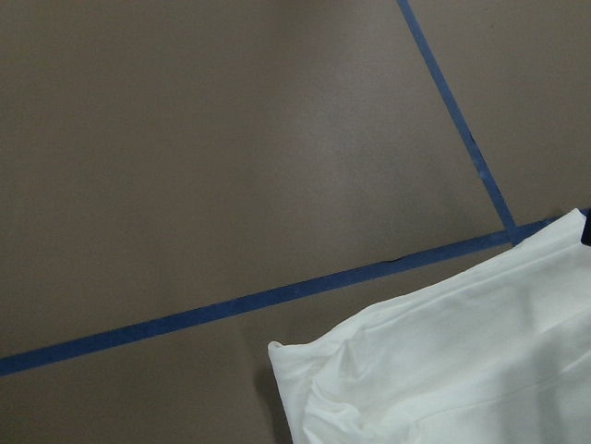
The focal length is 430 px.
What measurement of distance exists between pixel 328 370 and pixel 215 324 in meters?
0.074

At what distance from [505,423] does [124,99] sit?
0.335 m

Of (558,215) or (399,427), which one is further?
(558,215)

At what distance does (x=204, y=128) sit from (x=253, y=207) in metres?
0.072

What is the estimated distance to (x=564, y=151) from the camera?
1.131 feet

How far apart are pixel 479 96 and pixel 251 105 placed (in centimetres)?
18.8

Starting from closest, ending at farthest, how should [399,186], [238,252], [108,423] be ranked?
1. [108,423]
2. [238,252]
3. [399,186]

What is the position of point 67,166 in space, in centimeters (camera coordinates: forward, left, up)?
(29.1, 15.5, 3.9)

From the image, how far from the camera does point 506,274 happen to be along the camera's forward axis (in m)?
0.297

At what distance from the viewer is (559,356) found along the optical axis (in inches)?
11.07

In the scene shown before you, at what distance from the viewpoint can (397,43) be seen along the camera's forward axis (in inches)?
14.30

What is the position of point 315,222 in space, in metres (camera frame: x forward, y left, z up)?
(0.296, -0.013, 0.001)

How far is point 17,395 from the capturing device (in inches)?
9.43

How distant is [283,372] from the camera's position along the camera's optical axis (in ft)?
0.810

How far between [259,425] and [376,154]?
20.0 centimetres

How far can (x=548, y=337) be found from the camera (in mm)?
285

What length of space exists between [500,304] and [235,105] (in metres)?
0.234

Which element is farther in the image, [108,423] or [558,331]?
[558,331]

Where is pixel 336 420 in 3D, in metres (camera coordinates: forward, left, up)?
(0.242, -0.023, -0.110)

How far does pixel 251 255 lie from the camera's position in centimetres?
28.2

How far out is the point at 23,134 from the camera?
29.5 centimetres

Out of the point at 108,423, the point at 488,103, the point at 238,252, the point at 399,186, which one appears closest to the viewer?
the point at 108,423

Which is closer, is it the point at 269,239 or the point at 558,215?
the point at 269,239
